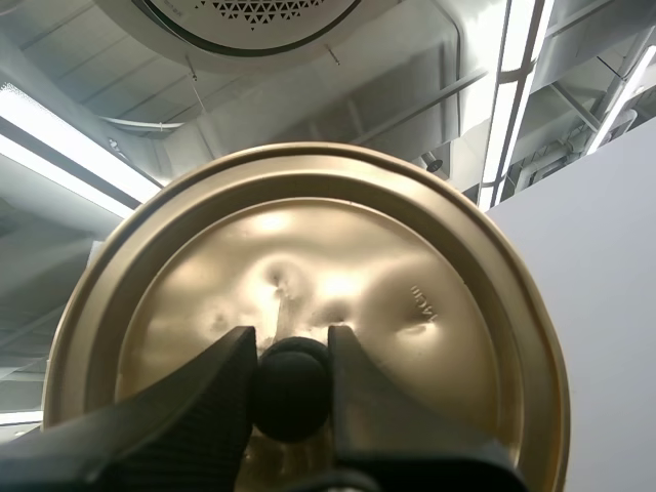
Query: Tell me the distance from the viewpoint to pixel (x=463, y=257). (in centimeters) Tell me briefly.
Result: Pixel (x=463, y=257) has a depth from the camera of 13.8 cm.
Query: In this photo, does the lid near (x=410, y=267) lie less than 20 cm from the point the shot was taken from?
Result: Yes.
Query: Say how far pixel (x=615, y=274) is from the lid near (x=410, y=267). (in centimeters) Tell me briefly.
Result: Straight-line distance, pixel (x=615, y=274) to the lid near (x=410, y=267): 37.8 cm.
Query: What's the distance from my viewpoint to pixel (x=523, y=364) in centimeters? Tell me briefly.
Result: Judging by eye, pixel (x=523, y=364) is 12.7 cm from the camera.
